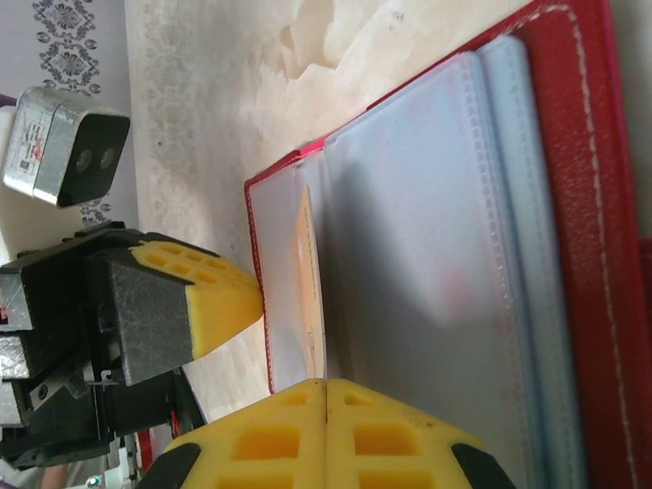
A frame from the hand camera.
Camera-to-point at 28,323 range?
=> Approximately 14.6 centimeters
How far does the camera sit from the point at 39,159?
=> Approximately 15.4 centimeters
Which of the two, the point at 634,239 or the point at 304,329, is further from the camera?
=> The point at 304,329
I want to know how far the point at 185,350 is from the camera.
=> Approximately 17.5 centimeters
Along the viewing direction, how far away is the point at 248,427?
=> Approximately 7.0 centimeters
How far from the camera would you say the point at 496,227 is?
=> Approximately 8.0 centimeters
